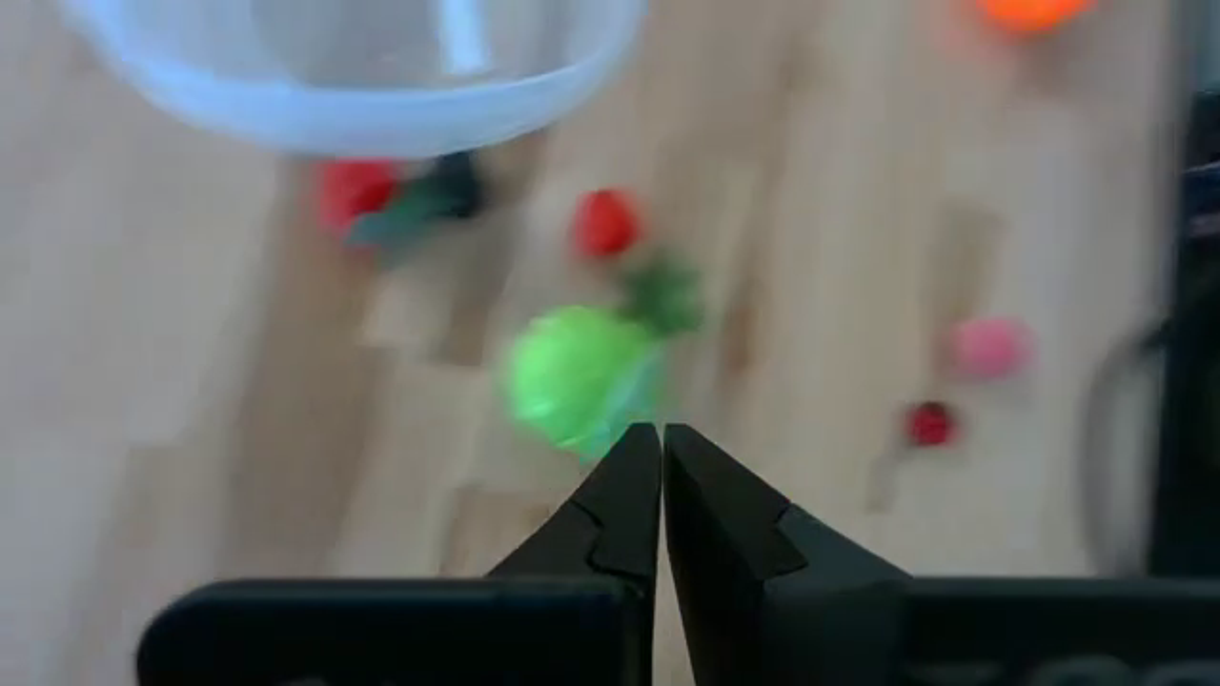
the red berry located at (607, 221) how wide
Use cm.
2.5 cm.
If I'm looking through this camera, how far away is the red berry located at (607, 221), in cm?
22.3 cm.
